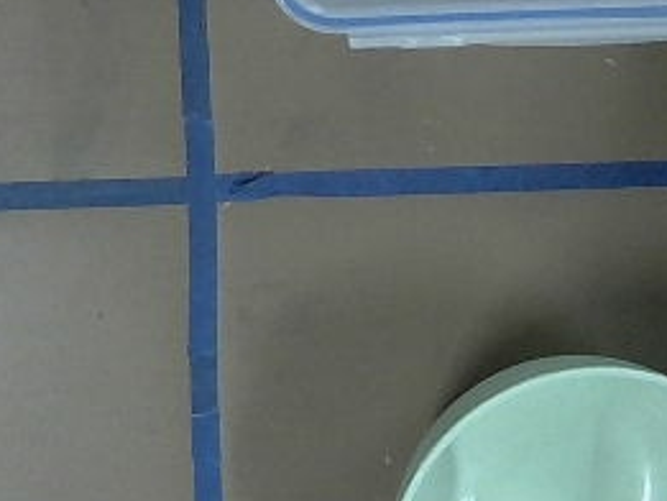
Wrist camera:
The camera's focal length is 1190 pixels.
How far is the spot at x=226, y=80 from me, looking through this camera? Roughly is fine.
41 cm
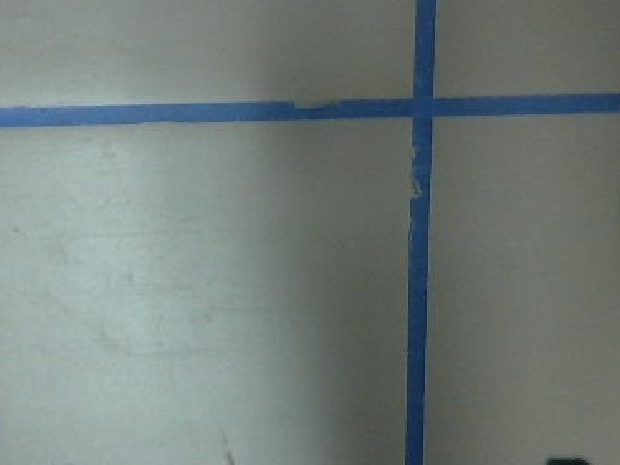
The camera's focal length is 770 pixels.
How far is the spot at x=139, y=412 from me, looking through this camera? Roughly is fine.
47 cm
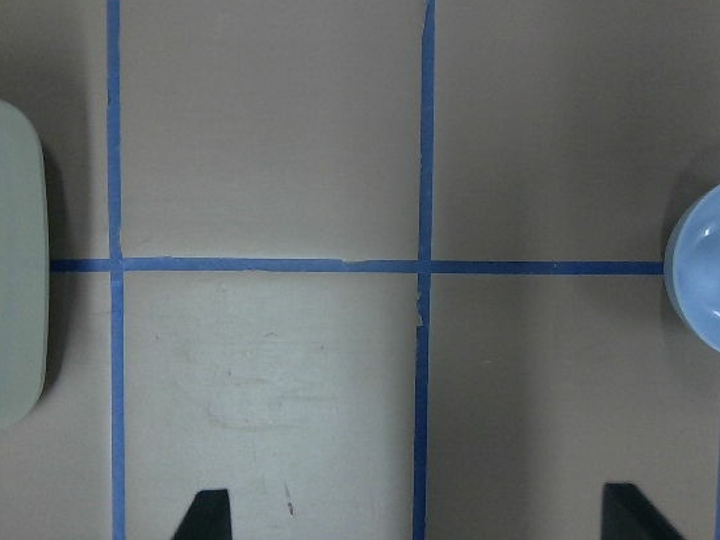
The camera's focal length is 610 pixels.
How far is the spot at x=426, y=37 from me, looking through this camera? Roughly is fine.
47 cm
